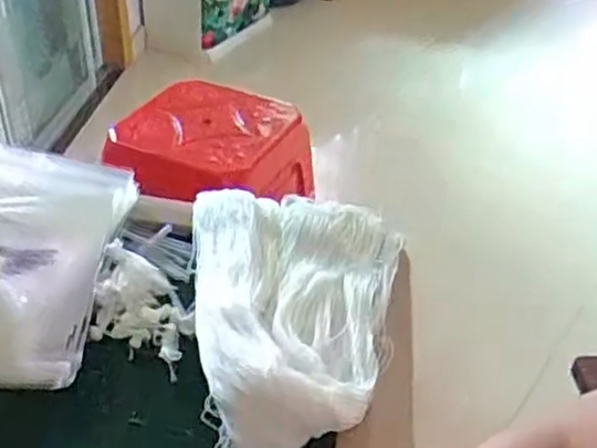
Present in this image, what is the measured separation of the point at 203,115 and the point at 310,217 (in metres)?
0.695

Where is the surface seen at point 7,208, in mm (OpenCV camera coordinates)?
(-292, -15, 699)

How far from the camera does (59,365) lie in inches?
22.22

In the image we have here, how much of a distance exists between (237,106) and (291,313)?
855mm

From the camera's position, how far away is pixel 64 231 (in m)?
0.704

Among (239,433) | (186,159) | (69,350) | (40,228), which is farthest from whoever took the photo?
(186,159)

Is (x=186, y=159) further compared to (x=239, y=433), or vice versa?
(x=186, y=159)

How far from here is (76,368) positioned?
56.7 cm

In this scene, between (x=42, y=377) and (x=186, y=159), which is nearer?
(x=42, y=377)

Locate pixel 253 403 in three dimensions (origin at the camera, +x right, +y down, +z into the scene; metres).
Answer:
(-0.033, 0.129, 0.522)

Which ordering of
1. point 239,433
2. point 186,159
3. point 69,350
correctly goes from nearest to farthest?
point 239,433
point 69,350
point 186,159

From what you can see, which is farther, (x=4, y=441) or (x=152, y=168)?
(x=152, y=168)

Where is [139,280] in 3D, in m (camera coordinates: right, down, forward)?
(-0.145, 0.051, 0.643)

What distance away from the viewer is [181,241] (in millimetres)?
716

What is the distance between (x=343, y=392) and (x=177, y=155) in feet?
2.669

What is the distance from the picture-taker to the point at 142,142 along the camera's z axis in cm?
126.1

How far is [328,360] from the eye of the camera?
21.77 inches

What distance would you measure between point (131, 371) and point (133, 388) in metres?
0.021

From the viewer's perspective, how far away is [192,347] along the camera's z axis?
0.597 metres

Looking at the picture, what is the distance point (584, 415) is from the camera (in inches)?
16.29

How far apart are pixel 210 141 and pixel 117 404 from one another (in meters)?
0.782

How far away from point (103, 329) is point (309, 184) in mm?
910

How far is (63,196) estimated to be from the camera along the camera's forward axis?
71.5 centimetres
